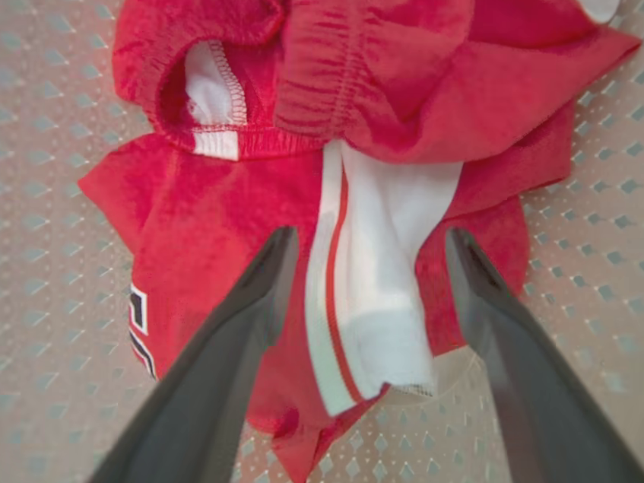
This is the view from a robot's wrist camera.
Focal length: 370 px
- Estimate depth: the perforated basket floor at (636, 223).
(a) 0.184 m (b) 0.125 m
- (b)
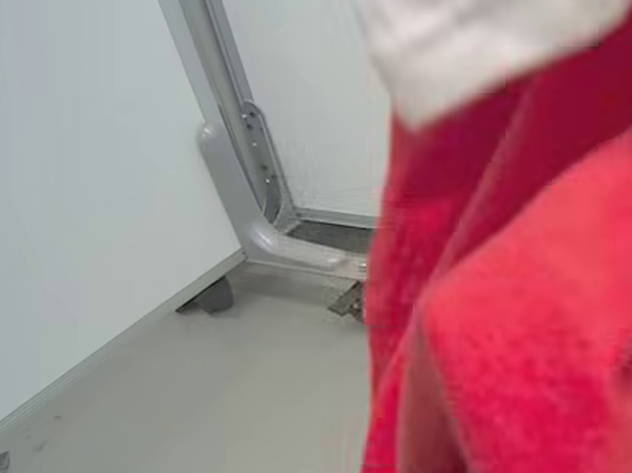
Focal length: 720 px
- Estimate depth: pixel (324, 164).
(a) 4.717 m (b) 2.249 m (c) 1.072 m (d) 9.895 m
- (c)
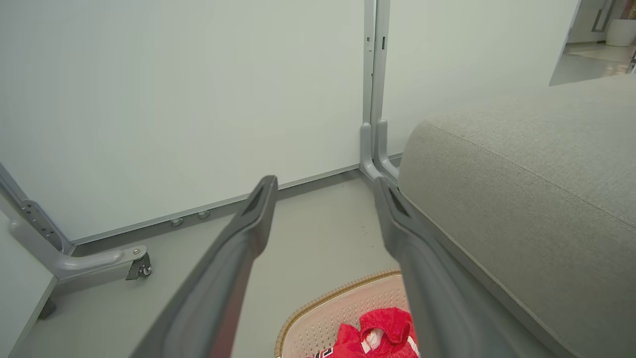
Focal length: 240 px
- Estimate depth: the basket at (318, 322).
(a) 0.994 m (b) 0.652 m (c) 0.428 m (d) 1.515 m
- (c)
